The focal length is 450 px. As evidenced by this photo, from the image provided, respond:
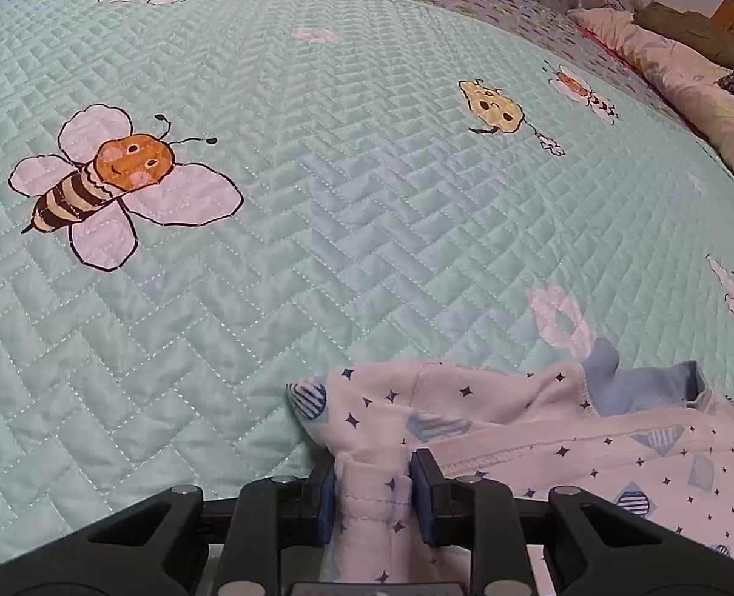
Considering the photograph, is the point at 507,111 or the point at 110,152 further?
the point at 507,111

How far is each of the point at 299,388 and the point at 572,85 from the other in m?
0.659

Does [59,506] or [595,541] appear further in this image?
[59,506]

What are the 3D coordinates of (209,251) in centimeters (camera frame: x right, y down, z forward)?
(-7.1, -2.2, 19.6)

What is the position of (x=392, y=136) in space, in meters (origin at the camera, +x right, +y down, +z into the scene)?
(0.018, -0.115, 0.307)

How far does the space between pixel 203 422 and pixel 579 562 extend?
12.8 cm

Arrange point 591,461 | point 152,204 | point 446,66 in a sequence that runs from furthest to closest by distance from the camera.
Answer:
1. point 446,66
2. point 152,204
3. point 591,461

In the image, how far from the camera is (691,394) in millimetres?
226

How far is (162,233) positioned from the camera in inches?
7.67

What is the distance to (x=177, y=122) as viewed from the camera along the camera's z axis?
25.2cm

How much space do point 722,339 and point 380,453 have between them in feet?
1.149

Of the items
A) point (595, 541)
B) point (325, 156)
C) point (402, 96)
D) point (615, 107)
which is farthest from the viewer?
point (615, 107)

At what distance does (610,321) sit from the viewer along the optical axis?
26.0cm

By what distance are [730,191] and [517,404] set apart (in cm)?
84.5

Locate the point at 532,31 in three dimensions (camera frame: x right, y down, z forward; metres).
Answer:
(0.348, -0.589, 0.815)

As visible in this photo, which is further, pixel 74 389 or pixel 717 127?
pixel 717 127

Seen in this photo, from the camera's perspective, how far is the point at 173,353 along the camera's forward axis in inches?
6.34

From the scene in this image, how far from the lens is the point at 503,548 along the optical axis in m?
0.067

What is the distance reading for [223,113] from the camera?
0.270m

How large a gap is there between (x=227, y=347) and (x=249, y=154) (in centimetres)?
13.1

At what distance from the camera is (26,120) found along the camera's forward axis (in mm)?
220

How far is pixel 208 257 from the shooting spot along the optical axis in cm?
19.4

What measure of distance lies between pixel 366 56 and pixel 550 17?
1.104 meters
